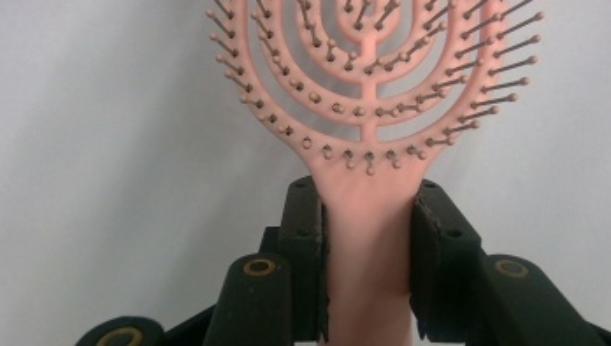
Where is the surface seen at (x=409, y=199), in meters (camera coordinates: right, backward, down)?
(0.024, -0.084, 0.006)

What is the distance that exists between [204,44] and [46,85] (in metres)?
0.061

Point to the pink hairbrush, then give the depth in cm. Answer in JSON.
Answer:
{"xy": [366, 104], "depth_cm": 7.7}

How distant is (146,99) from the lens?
148mm

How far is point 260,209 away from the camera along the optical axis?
0.145m

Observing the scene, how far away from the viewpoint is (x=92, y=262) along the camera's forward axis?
0.144 meters

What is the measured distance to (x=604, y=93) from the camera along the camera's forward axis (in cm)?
14.7

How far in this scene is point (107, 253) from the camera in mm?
144

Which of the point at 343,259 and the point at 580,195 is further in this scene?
the point at 580,195

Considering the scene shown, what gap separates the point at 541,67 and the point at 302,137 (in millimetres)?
123

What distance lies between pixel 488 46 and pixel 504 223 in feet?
0.299

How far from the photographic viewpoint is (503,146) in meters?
0.146

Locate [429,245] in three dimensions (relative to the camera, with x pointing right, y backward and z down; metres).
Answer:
(0.025, -0.075, 0.015)

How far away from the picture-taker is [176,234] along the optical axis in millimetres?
144

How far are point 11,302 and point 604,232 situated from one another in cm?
22.8

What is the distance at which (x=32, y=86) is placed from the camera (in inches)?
5.87

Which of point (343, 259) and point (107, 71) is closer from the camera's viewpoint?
point (343, 259)
